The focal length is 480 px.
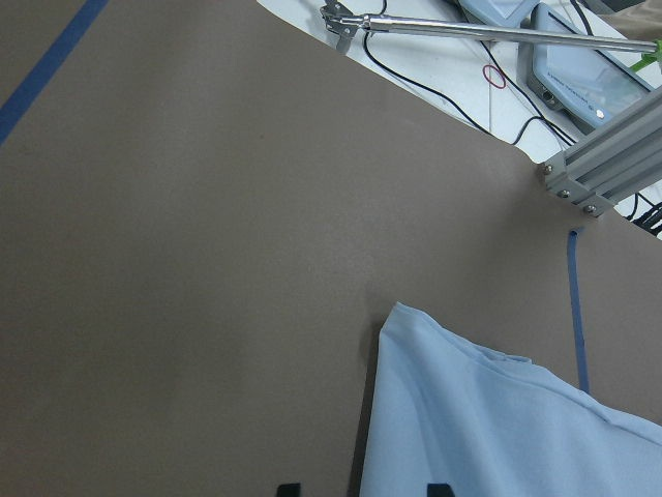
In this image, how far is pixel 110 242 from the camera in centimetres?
23.5

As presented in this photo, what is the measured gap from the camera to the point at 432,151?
0.381 metres

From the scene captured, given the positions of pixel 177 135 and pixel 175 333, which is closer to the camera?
pixel 175 333

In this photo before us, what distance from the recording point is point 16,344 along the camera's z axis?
20.0cm

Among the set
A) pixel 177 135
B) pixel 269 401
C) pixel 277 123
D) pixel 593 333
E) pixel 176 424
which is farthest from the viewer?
pixel 593 333

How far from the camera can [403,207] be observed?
34.0cm

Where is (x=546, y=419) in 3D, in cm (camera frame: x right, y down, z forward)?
(14.2, 11.1, 31.8)

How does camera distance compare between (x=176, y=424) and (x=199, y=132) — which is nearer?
(x=176, y=424)

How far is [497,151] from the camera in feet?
1.380

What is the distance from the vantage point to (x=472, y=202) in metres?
0.377

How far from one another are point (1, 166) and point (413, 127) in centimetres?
27.6

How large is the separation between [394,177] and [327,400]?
17.0cm

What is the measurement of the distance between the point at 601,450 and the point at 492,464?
0.335 feet

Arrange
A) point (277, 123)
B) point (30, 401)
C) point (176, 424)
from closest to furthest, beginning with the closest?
point (30, 401) < point (176, 424) < point (277, 123)

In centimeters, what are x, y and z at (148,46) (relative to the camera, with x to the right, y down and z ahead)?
(-11.2, -12.6, 29.5)

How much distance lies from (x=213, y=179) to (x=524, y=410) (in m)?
0.244

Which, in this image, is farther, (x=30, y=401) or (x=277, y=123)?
(x=277, y=123)

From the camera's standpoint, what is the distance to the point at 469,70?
66.3cm

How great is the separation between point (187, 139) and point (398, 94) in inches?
7.37

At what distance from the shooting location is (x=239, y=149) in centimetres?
29.5

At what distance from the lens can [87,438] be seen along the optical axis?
19.8 cm

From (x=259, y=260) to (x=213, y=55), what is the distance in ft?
0.481

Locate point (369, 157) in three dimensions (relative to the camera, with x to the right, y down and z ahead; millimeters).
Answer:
(27, -67, 345)
